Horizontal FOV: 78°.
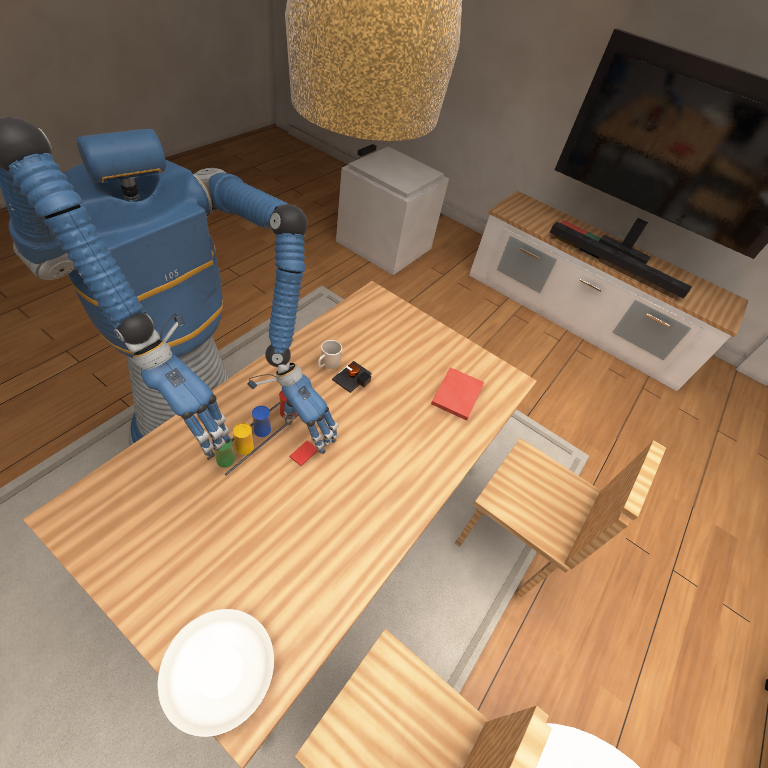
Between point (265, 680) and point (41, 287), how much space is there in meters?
3.030

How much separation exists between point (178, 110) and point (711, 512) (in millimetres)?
5125

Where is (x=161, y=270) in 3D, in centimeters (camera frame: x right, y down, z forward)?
(-73.2, -37.4, 155.3)

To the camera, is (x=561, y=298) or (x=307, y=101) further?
(x=561, y=298)

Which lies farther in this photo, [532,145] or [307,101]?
[532,145]

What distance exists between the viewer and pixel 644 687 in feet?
6.796

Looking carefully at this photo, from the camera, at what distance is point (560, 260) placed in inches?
130.28

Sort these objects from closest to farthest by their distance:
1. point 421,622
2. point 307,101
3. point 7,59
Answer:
point 307,101
point 421,622
point 7,59

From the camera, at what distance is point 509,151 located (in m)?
3.775

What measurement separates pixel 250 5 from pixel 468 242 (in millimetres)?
2883

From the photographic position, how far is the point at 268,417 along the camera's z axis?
165.6 centimetres

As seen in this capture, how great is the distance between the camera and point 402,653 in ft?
5.195

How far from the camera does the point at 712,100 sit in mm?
2468

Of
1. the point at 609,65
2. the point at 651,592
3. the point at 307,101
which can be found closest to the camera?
the point at 307,101

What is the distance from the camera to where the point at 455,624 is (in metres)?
2.106

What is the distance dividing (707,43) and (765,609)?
314.3 centimetres

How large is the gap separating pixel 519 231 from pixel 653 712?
285.4 cm

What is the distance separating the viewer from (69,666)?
1.806 meters

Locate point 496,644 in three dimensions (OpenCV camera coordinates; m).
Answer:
(0.500, 1.157, 2.096)

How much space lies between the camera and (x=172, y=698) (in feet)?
3.845

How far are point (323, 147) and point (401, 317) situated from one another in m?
3.440

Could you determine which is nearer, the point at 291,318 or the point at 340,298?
the point at 291,318

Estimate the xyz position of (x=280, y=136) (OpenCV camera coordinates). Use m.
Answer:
(-1.093, -2.615, 4.986)
